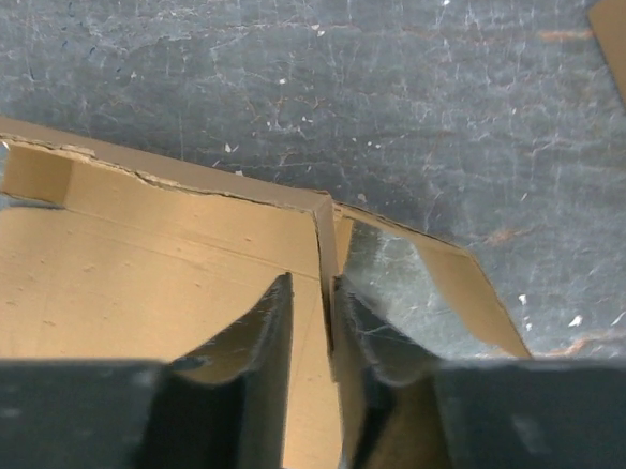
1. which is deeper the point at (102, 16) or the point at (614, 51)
the point at (102, 16)
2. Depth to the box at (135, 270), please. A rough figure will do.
364 millimetres
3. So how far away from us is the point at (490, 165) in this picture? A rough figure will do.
349 millimetres
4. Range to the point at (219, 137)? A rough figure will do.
374 millimetres
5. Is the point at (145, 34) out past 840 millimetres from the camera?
no
